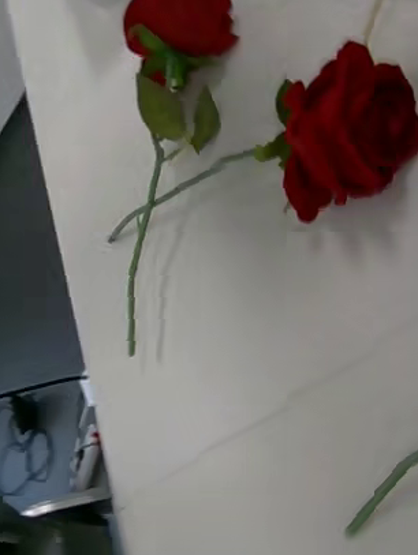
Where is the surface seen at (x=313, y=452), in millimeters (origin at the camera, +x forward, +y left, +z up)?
(317, -62, -104)

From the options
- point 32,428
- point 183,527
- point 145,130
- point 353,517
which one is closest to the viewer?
point 353,517

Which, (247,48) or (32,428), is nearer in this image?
(247,48)

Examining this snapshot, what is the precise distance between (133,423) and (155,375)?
0.047m

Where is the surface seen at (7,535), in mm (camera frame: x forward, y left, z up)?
(553, 221, -283)

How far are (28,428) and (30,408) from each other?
0.261 ft

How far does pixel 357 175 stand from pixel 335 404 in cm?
13.0

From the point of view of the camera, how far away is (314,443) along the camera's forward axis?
31.8 centimetres

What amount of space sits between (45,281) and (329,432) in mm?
1980

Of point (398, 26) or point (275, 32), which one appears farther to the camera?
point (275, 32)

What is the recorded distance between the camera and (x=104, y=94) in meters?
0.588

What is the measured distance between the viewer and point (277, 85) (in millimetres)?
405

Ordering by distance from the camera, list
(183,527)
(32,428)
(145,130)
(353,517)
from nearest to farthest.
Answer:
(353,517) < (183,527) < (145,130) < (32,428)

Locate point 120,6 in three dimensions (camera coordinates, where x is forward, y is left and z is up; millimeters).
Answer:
(600, 96, 295)

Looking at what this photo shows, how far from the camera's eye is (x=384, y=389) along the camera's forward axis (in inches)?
11.65

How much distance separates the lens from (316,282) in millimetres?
343

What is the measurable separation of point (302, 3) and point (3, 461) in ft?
7.060

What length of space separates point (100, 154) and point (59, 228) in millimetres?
97

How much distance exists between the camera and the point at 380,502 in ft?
0.928

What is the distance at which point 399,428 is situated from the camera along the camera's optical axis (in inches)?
11.24

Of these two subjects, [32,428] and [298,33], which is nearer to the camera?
[298,33]

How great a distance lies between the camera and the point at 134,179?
51.2 centimetres

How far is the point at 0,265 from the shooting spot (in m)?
2.513
